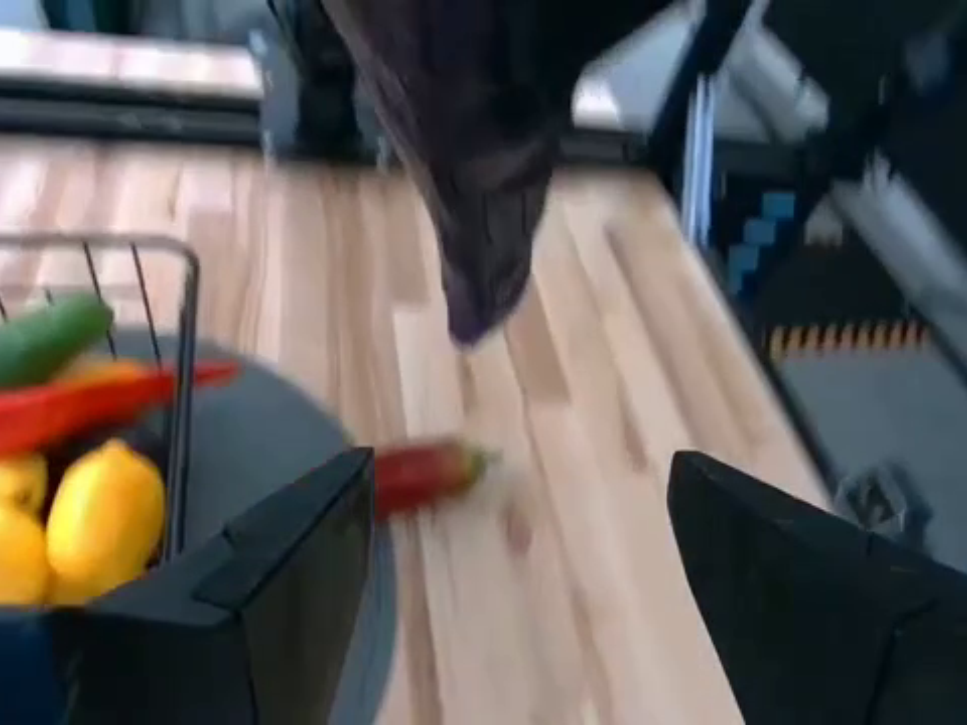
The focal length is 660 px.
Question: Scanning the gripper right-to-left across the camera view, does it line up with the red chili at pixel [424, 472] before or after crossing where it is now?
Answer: after

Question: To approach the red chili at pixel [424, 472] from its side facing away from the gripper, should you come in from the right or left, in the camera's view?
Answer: left

